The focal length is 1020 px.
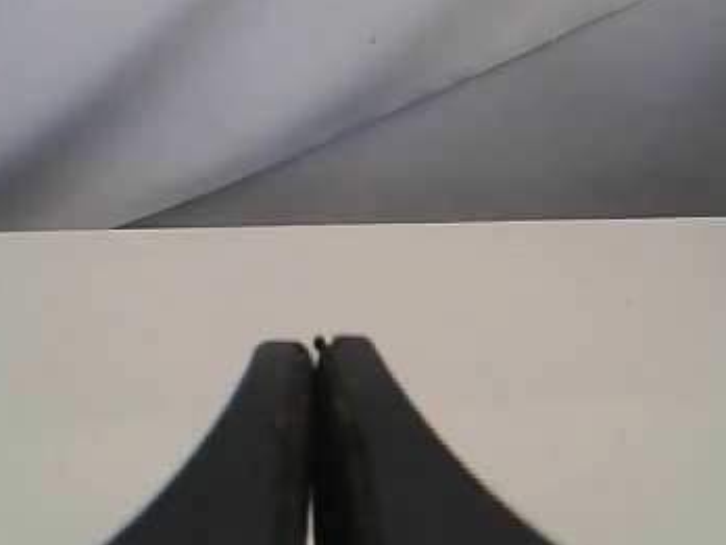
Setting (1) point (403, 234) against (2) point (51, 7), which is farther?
(2) point (51, 7)

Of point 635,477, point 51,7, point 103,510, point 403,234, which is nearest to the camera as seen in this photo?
point 103,510

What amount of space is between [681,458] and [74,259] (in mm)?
378

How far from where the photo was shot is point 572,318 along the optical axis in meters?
0.618

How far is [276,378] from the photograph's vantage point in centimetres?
10.4

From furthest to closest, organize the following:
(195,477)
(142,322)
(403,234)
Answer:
(403,234), (142,322), (195,477)

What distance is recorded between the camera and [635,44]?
39.83 inches

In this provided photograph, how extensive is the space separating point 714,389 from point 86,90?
0.563m

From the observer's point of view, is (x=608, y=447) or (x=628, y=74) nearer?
(x=608, y=447)

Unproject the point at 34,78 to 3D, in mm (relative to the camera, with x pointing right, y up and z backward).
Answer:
(-278, 163, -845)

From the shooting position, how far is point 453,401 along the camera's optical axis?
0.533 metres

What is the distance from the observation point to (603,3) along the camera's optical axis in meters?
0.980

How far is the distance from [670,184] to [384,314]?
59.6 cm

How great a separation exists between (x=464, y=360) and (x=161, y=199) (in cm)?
45.2

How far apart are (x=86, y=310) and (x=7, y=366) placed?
0.067 metres

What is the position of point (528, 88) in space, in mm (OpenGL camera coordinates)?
(162, 179, -1000)

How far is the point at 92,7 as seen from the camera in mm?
834

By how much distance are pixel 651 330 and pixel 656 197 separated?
528 mm

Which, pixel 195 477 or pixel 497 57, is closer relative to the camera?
pixel 195 477

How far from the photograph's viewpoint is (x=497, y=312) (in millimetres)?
619

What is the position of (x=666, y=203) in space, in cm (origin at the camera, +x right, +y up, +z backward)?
(32.2, 7.5, -111.3)

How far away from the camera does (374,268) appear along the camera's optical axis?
66.4cm

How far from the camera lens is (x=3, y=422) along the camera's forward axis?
49.7 centimetres
